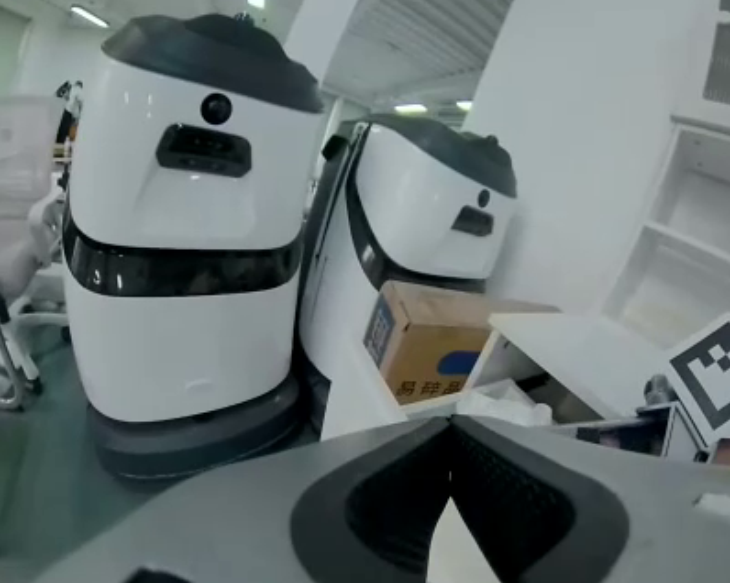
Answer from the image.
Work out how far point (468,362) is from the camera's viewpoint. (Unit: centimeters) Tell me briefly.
Point (468,362) is at a depth of 53.5 cm.
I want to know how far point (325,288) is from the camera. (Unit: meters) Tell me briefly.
The depth of point (325,288) is 0.867 m.
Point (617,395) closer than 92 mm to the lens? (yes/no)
No.
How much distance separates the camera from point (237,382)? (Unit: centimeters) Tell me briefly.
Measured from the camera, point (237,382) is 70.7 cm away.
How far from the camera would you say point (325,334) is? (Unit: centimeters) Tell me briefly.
Point (325,334) sits 87.9 cm from the camera.
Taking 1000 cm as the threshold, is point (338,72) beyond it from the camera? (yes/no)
No.
